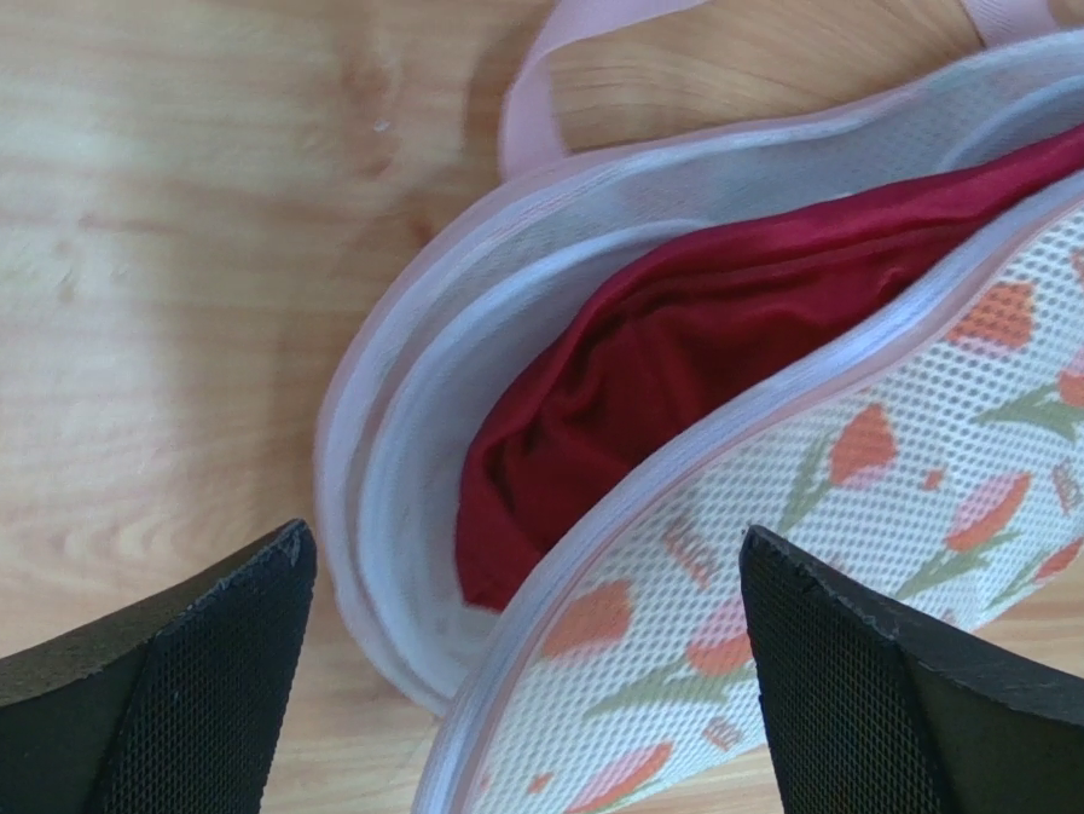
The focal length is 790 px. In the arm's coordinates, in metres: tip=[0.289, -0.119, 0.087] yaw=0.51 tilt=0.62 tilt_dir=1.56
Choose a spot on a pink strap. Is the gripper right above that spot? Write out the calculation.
Pink strap: at (526, 134)
Where the gripper would land: (474, 474)
Gap right in the picture ≈ 0.026 m
Gap up in the picture ≈ 0.075 m
Picture right, in the arm's axes = (cos(yaw), sin(yaw)) = (cos(0.51), sin(0.51)) = (0.873, 0.488)
Picture up, in the arm's axes = (-sin(yaw), cos(yaw)) = (-0.488, 0.873)
Move = gap right × picture right + gap up × picture up = 0.026 × (0.873, 0.488) + 0.075 × (-0.488, 0.873) = (-0.014, 0.078) m
New position = tip + move = (0.289, -0.119) + (-0.014, 0.078) = (0.275, -0.041) m
Distance to move = √((-0.014)² + 0.078²) = 0.079 m
Lined up (within 0.02 m)? 0.079 ≥ 0.02, so no
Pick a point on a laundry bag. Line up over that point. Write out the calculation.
Laundry bag: at (1042, 197)
Where the gripper would land: (474, 474)
Gap right in the picture ≈ 0.130 m
Gap up in the picture ≈ 0.062 m
Picture right, in the arm's axes = (cos(yaw), sin(yaw)) = (cos(0.51), sin(0.51)) = (0.873, 0.488)
Picture up, in the arm's axes = (-sin(yaw), cos(yaw)) = (-0.488, 0.873)
Move = gap right × picture right + gap up × picture up = 0.130 × (0.873, 0.488) + 0.062 × (-0.488, 0.873) = (0.083, 0.118) m
New position = tip + move = (0.289, -0.119) + (0.083, 0.118) = (0.372, -0.001) m
Distance to move = √(0.083² + 0.118²) = 0.144 m
Lined up before moving (within 0.02 m)? 0.144 ≥ 0.02, so no
